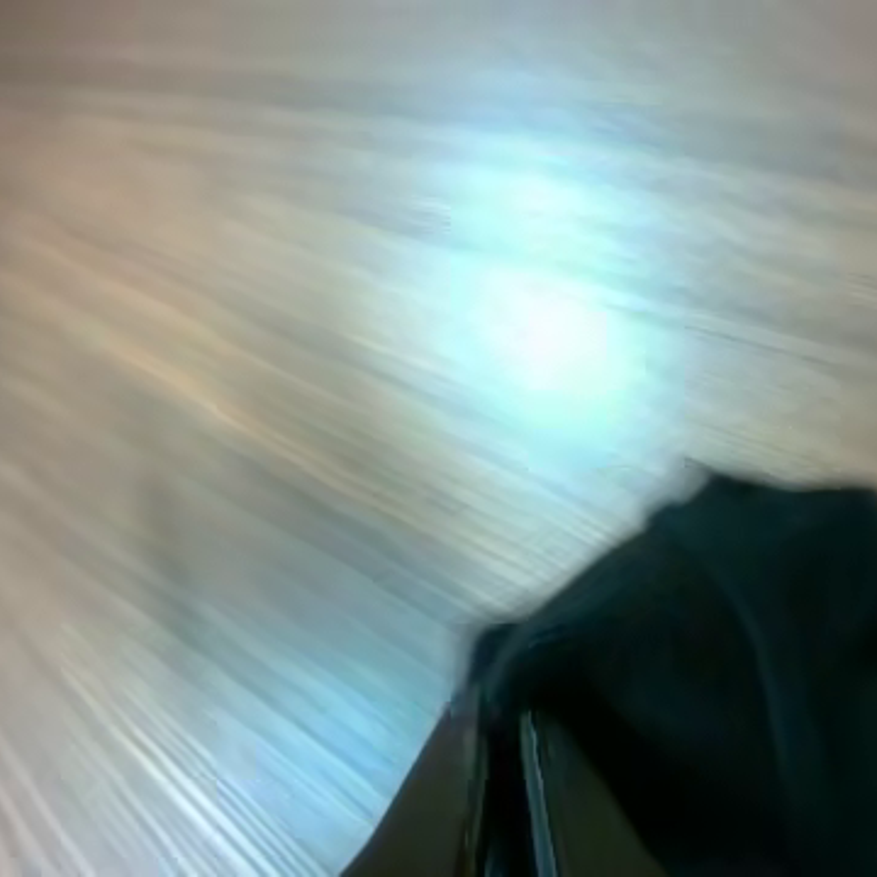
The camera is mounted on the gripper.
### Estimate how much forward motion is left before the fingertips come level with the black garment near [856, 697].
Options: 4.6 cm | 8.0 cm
8.0 cm

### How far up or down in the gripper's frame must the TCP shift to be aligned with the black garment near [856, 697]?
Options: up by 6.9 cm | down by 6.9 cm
down by 6.9 cm

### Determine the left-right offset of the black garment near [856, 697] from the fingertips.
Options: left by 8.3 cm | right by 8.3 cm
right by 8.3 cm

